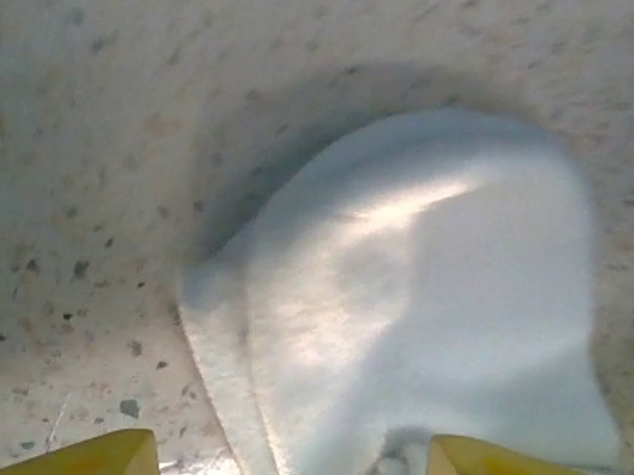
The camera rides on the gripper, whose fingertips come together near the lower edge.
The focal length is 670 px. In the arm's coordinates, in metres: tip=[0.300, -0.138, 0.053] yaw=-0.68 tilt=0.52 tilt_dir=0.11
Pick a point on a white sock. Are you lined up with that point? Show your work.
White sock: at (419, 311)
Going straight down, the gripper lands at: (217, 380)
Gap right in the image ~ 0.042 m
Gap up in the image ~ 0.011 m
Image right, in the arm's axes = (cos(yaw), sin(yaw)) = (cos(-0.68), sin(-0.68)) = (0.778, -0.629)
Image up, in the arm's axes = (-sin(yaw), cos(yaw)) = (0.629, 0.778)
Move = gap right * image right + gap up * image up = 0.042 * (0.778, -0.629) + 0.011 * (0.629, 0.778) = (0.040, -0.018) m
Goal = tip + move = (0.300, -0.138) + (0.040, -0.018) = (0.340, -0.156) m
Distance to move = sqrt(0.040**2 + (-0.018)**2) = 0.044 m
Lined up (within 0.02 m)? 0.044 >= 0.02, so no
